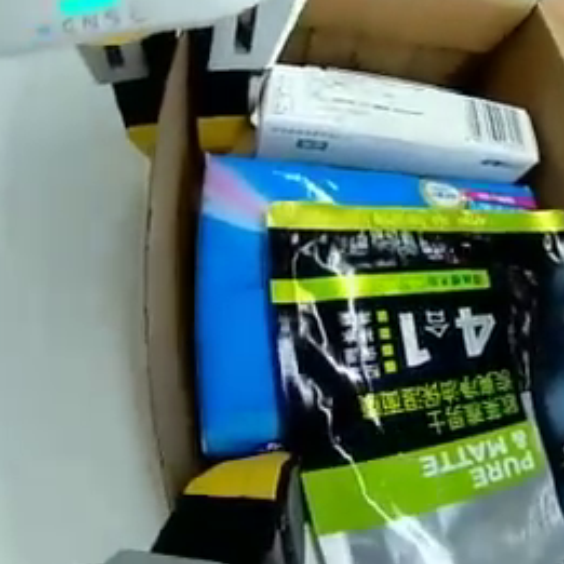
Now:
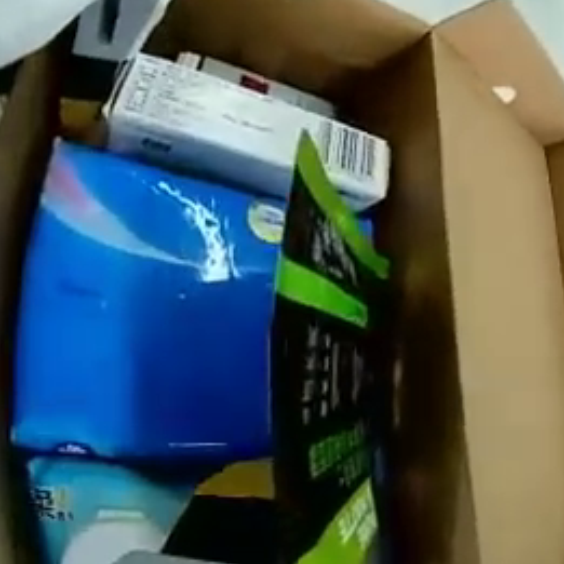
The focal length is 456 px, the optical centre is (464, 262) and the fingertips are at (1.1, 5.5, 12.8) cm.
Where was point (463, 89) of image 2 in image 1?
out of view
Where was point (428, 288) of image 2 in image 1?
out of view
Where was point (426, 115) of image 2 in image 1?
[555, 83]
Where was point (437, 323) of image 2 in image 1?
out of view
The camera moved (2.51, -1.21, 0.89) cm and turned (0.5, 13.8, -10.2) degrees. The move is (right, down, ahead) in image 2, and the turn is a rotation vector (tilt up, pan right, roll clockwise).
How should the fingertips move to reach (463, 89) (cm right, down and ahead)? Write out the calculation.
Same point in image 1: out of view, so can't triangulate
Estimated depth: about 20.9 cm
Right of the camera: about -0.1 cm
Down from the camera: about -8.3 cm
Offset = (right, down, depth) - fingertips = (-0.1, -8.3, 20.9) - (1.1, 5.5, 12.8) = (-1.2, -13.8, 8.1) cm
Between the fingers? no
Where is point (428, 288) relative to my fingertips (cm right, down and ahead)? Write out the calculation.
Same point in image 1: out of view, so can't triangulate
Estimated depth: about 16.8 cm
Right of the camera = (x - centre x) * depth / focal length = (428 - 464) * 16.8 / 456 = -1.3 cm
Down from the camera = (y - centre y) * depth / focal length = (288 - 262) * 16.8 / 456 = 1.0 cm
Offset = (right, down, depth) - fingertips = (-1.3, 1.0, 16.8) - (1.1, 5.5, 12.8) = (-2.4, -4.5, 4.0) cm
Between the fingers? no
